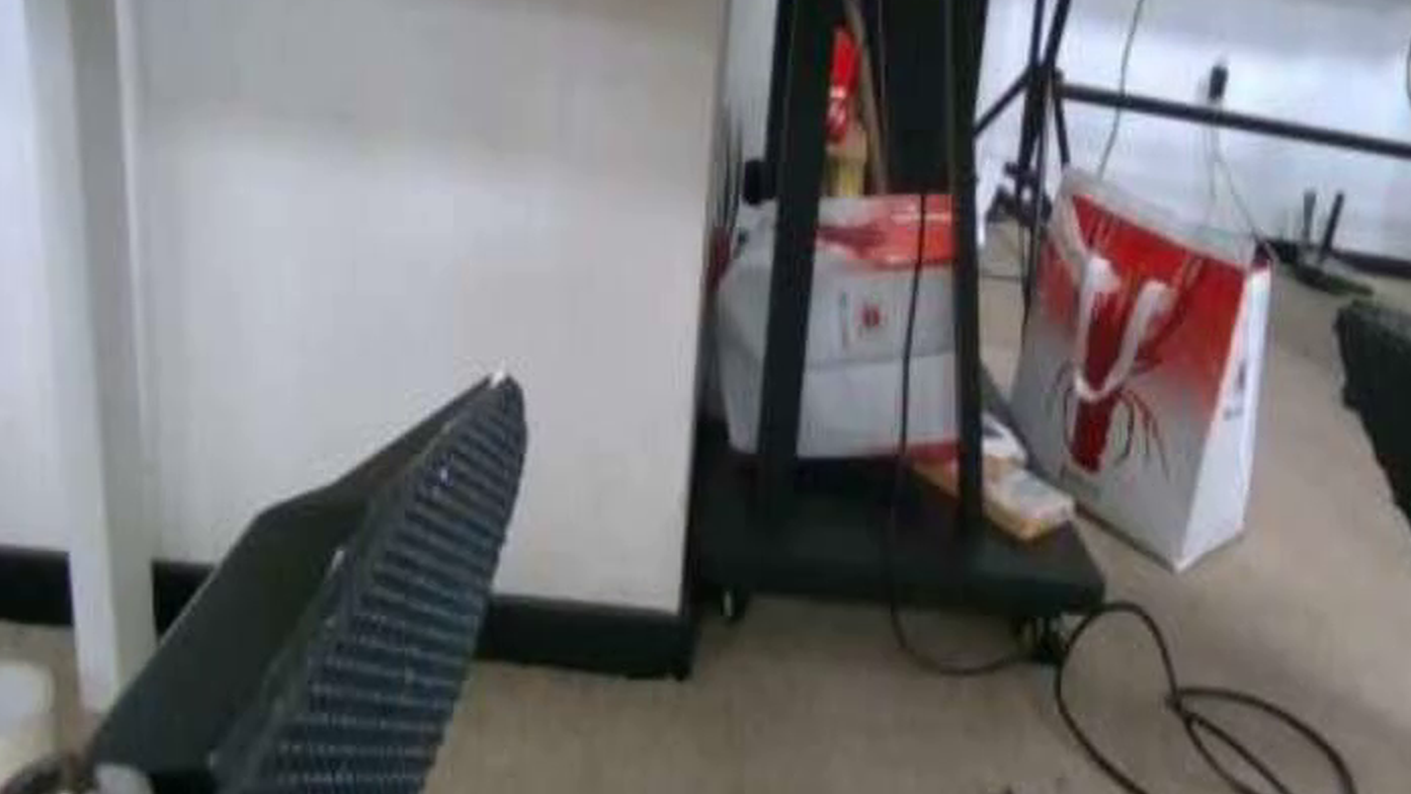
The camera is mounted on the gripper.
I'm curious how wide the bag at (1136,393) is.
About 0.30 m
depth of the bag at (1136,393)
About 1.21 m
